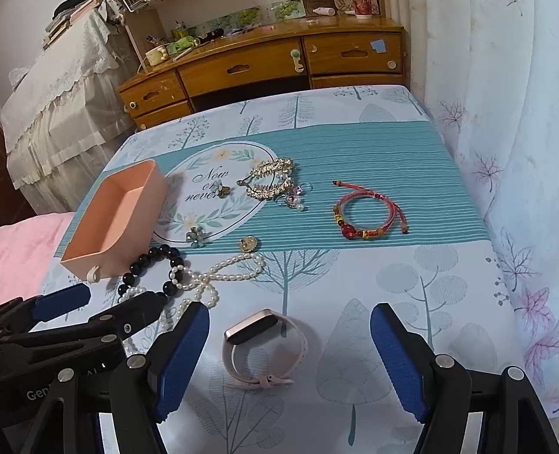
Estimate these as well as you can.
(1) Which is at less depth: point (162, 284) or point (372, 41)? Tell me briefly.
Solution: Looking at point (162, 284) and point (372, 41), what sits nearer the lens is point (162, 284).
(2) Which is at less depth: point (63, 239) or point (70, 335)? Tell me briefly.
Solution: Looking at point (63, 239) and point (70, 335), what sits nearer the lens is point (70, 335).
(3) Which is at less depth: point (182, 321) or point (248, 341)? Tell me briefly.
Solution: Looking at point (182, 321) and point (248, 341), what sits nearer the lens is point (182, 321).
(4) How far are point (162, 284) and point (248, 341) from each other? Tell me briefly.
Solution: The vector from point (162, 284) to point (248, 341) has a length of 12.4 centimetres.
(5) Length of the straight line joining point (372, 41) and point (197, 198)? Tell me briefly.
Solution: A string stretched from point (372, 41) to point (197, 198) would measure 79.9 centimetres.
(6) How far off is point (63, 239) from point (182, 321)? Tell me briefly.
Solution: A string stretched from point (182, 321) to point (63, 239) would measure 48.5 centimetres.
